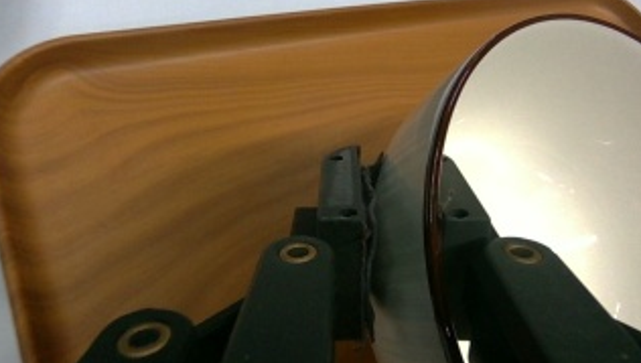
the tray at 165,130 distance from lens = 6 inches
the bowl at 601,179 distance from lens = 7 inches
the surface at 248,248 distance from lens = 6 inches
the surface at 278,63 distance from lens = 8 inches
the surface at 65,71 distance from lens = 6 inches
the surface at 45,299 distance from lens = 5 inches
